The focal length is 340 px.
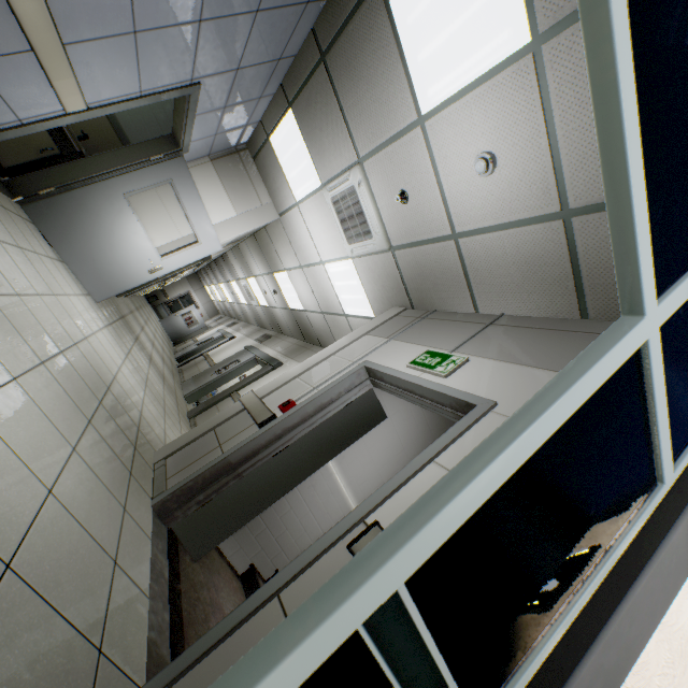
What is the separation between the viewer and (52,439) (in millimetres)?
1867

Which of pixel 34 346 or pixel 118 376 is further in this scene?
pixel 118 376

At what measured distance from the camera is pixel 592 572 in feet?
3.66

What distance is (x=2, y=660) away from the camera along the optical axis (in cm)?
96

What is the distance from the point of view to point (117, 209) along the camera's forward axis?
468cm

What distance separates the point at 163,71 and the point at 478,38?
259 cm

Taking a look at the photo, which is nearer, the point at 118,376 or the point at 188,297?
the point at 118,376

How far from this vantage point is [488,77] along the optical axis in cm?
229

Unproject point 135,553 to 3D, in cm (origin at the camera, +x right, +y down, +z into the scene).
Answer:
(-121, 122, 200)

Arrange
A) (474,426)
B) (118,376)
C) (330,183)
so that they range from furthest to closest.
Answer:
(330,183) → (118,376) → (474,426)

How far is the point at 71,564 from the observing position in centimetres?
144

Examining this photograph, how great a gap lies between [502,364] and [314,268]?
4363 mm

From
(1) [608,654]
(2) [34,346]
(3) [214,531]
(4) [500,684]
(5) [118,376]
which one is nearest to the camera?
(4) [500,684]

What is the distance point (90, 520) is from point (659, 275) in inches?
104

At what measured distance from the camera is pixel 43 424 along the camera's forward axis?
1.87m

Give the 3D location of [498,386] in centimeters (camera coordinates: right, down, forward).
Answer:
(102, 28, 228)

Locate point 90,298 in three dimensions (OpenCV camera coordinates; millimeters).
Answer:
(-3729, -673, 5066)

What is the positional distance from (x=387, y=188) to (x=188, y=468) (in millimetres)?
3310

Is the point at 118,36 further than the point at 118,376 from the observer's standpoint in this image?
No

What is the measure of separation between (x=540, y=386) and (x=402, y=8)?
2853mm

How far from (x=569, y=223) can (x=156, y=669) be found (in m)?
3.40

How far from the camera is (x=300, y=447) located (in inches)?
124

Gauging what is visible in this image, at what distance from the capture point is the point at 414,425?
4844mm
